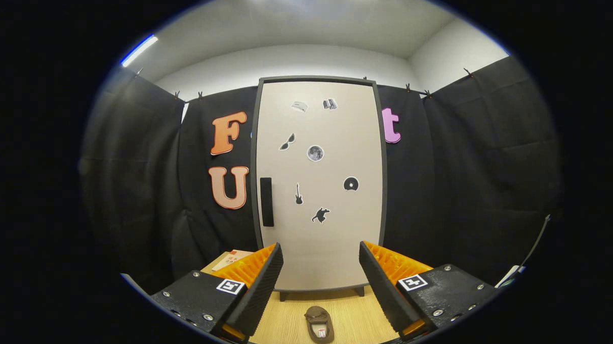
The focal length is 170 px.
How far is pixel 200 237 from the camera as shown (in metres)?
0.911

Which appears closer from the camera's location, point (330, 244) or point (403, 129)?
point (330, 244)

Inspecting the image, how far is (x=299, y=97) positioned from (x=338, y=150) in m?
0.203

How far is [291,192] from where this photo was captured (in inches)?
16.10

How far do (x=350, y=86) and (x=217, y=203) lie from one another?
3.363 feet

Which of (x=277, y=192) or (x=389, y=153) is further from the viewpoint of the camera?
(x=389, y=153)

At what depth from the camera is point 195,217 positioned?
92.8cm

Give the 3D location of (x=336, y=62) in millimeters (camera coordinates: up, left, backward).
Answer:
(1061, -232, -1090)

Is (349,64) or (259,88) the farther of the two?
(349,64)

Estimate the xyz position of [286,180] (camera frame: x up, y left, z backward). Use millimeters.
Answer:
(-24, 51, -410)

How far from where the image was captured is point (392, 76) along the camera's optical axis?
42.38 inches

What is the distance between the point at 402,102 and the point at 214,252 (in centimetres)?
182.7

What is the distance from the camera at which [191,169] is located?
3.134 feet

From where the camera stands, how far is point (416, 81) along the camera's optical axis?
3.477 ft

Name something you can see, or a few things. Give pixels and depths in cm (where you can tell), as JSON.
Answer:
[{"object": "wooden floor", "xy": [354, 316]}, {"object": "shoe cabinet door", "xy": [318, 185], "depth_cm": 40.8}]

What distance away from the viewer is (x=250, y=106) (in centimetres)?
95.3

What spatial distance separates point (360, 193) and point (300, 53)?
4.756 feet

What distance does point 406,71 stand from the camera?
108.6cm
